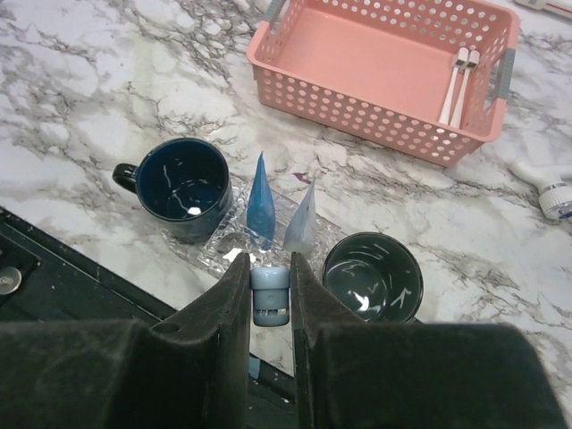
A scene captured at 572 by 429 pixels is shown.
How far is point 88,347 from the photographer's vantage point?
0.033 m

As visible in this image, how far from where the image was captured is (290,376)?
36.7 centimetres

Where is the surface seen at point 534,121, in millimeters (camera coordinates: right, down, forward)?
(347, -135, 487)

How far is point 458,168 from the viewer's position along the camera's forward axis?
0.456m

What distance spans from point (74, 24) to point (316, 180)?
1.391ft

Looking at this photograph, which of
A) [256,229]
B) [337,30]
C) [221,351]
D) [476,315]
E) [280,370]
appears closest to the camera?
[221,351]

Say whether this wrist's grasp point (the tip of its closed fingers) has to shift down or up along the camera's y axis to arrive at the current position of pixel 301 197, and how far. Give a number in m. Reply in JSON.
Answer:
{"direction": "up", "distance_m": 0.043}

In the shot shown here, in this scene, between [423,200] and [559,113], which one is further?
[559,113]

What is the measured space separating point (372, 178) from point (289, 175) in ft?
0.347

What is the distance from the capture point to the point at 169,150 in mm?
355

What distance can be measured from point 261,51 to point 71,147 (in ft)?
0.875

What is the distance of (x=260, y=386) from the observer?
1.190 feet

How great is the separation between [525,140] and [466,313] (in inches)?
10.21

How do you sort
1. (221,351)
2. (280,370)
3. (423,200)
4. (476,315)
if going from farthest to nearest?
(423,200), (476,315), (280,370), (221,351)

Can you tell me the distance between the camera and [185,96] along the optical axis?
1.547ft

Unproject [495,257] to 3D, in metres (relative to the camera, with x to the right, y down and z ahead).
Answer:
(0.249, 0.049, 0.418)

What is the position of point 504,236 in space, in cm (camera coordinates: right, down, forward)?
(26.6, 2.4, 42.8)

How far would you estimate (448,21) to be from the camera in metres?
0.474

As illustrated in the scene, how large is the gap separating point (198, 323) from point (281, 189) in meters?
0.359

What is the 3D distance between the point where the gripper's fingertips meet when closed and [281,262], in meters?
0.182

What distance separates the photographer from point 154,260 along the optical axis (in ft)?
1.306

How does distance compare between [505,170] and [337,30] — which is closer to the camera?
[505,170]

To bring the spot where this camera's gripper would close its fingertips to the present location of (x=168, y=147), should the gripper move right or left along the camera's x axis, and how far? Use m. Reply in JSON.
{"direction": "left", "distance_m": 0.115}

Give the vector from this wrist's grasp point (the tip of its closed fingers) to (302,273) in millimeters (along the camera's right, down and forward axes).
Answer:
(10, -1, -31)

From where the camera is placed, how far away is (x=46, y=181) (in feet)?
1.388

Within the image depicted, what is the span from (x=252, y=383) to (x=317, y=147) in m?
0.289

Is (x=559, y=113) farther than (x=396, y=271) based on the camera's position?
Yes
